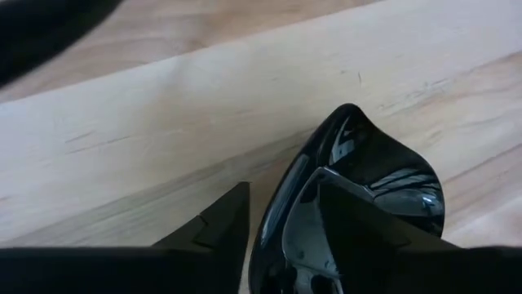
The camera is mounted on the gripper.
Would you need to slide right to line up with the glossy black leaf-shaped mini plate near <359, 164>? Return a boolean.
true

